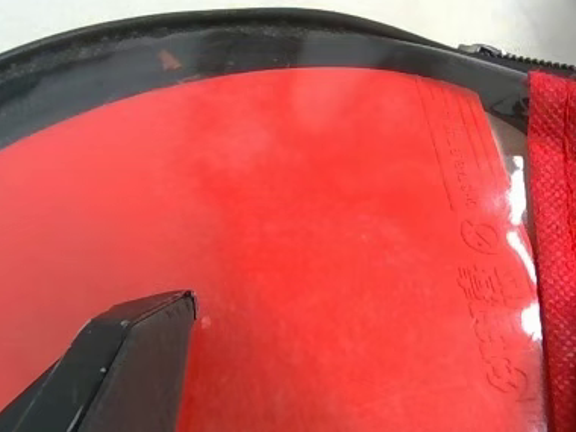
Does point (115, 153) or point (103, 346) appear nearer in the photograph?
point (103, 346)

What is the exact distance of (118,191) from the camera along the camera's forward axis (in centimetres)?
12.6

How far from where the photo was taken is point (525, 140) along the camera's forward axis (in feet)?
0.383

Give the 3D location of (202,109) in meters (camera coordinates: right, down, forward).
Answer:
(-0.018, -0.023, 0.134)

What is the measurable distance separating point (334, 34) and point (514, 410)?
3.37 inches

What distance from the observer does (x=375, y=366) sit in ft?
0.335

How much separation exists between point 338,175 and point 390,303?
0.030m

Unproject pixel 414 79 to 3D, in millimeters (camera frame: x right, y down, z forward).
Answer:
(27, -29, 129)

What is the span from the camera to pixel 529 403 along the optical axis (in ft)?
0.312

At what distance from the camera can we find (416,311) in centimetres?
10.7

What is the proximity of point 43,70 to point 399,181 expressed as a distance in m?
0.082

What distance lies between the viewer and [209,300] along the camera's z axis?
0.111 meters

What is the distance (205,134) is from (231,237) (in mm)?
26

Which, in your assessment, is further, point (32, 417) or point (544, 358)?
point (544, 358)

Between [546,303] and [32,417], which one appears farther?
[546,303]

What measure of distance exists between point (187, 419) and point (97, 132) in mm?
66

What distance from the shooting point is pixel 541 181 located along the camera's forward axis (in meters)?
0.111

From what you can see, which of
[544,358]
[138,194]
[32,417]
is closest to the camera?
[32,417]

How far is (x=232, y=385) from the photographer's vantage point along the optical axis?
103mm

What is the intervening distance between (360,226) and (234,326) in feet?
0.102

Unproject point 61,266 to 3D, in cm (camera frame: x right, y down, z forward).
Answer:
(-4.3, 1.0, 11.8)

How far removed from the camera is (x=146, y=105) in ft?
0.447

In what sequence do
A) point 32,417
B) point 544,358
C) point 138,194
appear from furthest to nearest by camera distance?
point 138,194 → point 544,358 → point 32,417
